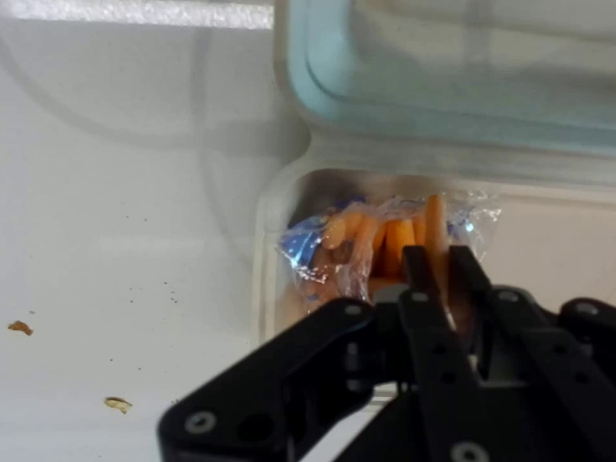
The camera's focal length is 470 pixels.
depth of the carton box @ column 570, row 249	23.9 centimeters
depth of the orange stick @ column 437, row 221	17.1 centimeters
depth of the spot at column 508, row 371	10.5 centimeters
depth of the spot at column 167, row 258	25.1 centimeters
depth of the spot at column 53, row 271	25.9 centimeters
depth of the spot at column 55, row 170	21.9 centimeters
